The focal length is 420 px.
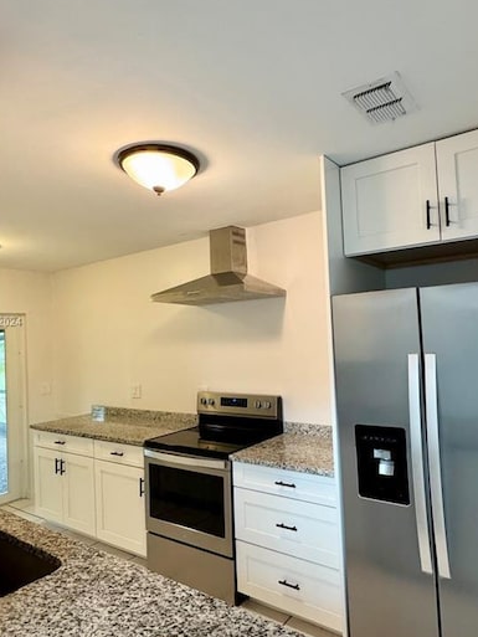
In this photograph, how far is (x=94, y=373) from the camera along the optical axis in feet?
14.3

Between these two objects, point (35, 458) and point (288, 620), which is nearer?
point (288, 620)

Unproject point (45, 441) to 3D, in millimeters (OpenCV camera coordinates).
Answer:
(-1677, 1074, 3729)

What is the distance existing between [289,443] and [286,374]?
0.55 metres

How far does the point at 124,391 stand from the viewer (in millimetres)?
4077

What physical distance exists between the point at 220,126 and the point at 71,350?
3565 millimetres

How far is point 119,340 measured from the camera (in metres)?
4.13

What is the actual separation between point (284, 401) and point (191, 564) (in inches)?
46.5

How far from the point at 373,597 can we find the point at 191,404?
6.92 ft

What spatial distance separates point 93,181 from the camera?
218 cm

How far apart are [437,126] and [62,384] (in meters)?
4.32

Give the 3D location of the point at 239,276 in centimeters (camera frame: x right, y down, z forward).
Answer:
(1, -29, 288)

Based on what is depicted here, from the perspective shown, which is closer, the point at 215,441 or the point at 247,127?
the point at 247,127

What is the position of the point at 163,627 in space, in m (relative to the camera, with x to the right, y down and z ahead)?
(-0.16, 0.66, 0.90)

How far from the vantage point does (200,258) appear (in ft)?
11.7

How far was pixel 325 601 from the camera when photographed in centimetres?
205

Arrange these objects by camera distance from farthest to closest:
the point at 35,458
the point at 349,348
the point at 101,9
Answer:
the point at 35,458 → the point at 349,348 → the point at 101,9

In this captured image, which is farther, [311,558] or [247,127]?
[311,558]

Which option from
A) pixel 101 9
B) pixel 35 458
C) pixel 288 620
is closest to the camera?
pixel 101 9

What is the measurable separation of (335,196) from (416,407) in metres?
1.07

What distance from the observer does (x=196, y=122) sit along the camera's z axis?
1648mm

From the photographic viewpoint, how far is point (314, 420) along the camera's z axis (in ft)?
9.43

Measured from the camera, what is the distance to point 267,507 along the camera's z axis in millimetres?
2267
